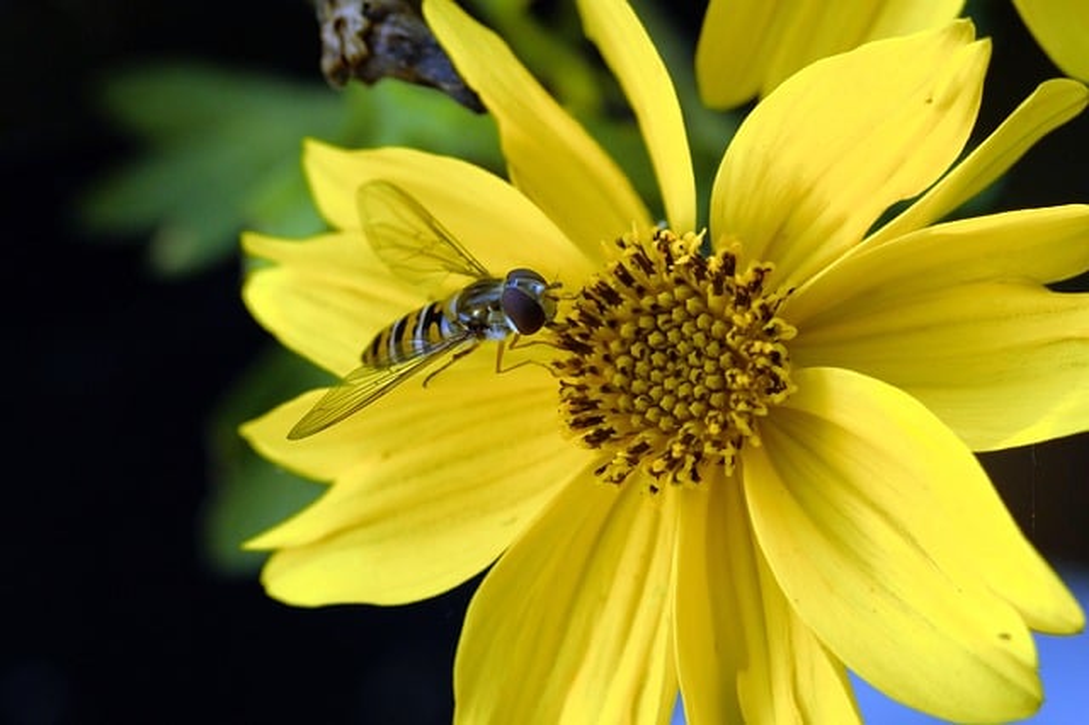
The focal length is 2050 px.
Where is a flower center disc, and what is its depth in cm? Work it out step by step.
Position in the image: (671, 358)
Endpoints: (623, 480), (718, 252)
Apparent size = √((718 - 623)² + (480 - 252)²) = 247 px
True size ≈ 1.2 cm
Depth = focal length × true size / apparent size = 2050 × 1.2 / 247 = 10.0 cm
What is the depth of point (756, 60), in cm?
9.7
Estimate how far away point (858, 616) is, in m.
0.090
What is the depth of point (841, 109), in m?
0.090
